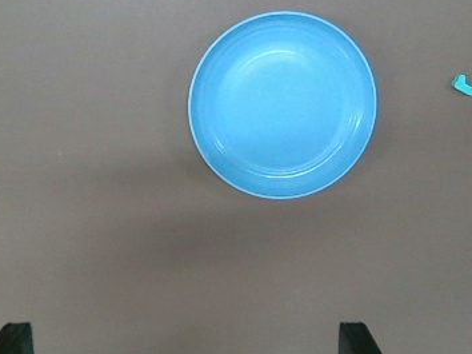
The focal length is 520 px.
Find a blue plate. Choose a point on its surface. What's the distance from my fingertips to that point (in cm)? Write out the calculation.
Where the fingertips would meet: at (187, 333), depth ≈ 16.4 cm
Blue plate: at (283, 91), depth ≈ 55.5 cm
Ahead = object depth - fingertip depth = 55.5 - 16.4 = 39.1 cm
Right of the fingertips ≈ 7.8 cm
Down from the fingertips ≈ -11.2 cm
Distance = √(ahead² + right² + down²) = √(39.1² + 7.8² + (-11.2)²) = 41.4 cm
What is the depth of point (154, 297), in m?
0.60
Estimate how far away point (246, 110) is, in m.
0.56
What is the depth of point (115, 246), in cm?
59.0
